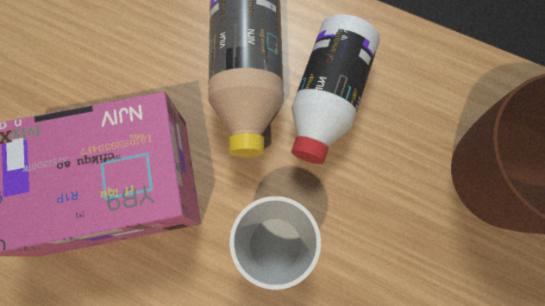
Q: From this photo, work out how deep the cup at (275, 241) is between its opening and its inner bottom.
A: 7 centimetres
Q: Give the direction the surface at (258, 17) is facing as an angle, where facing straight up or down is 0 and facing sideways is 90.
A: 23 degrees
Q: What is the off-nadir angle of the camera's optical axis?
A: 14 degrees
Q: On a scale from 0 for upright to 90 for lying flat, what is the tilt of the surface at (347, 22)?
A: 80 degrees
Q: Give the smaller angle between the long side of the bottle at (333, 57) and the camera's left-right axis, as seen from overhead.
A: 70 degrees
